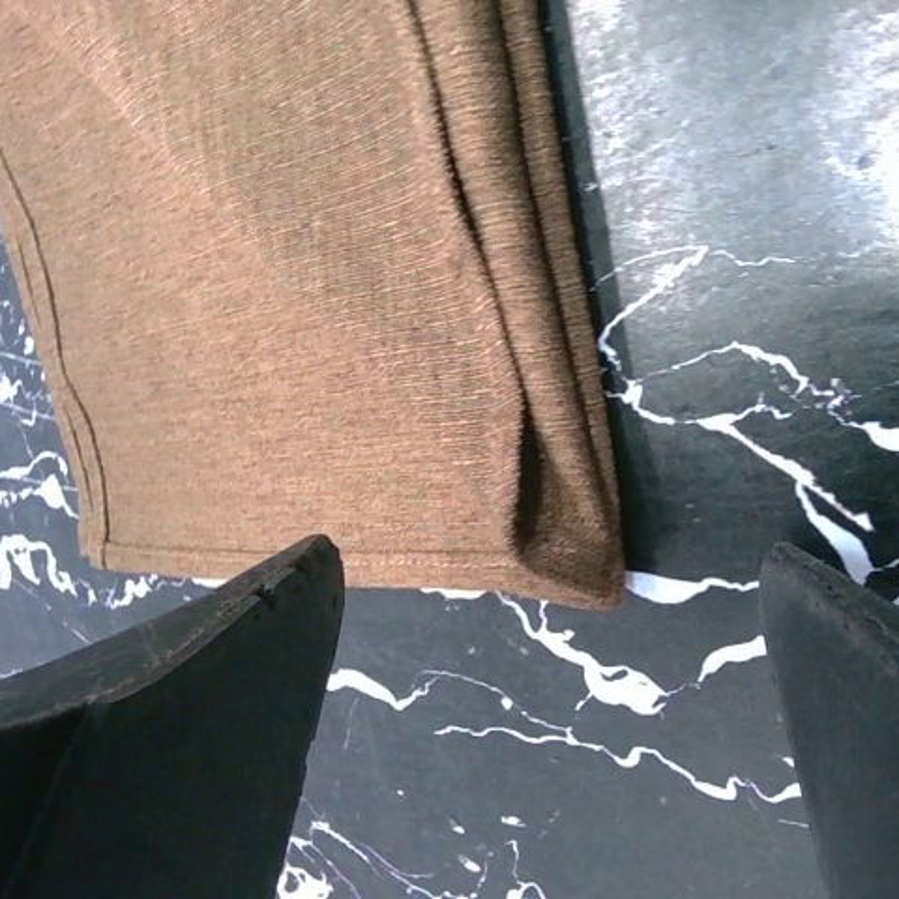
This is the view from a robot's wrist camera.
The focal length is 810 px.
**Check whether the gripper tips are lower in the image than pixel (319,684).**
no

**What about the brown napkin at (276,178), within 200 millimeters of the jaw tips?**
yes

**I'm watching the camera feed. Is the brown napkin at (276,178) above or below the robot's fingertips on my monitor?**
above

